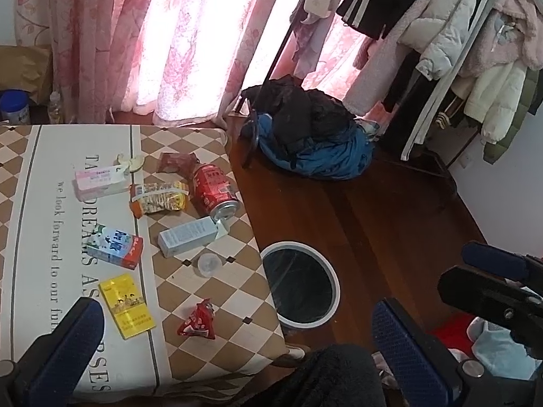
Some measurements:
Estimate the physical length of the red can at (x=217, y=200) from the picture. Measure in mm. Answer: 113
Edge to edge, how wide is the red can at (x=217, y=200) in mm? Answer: 72
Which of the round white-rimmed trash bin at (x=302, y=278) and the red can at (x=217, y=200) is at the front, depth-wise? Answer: red can
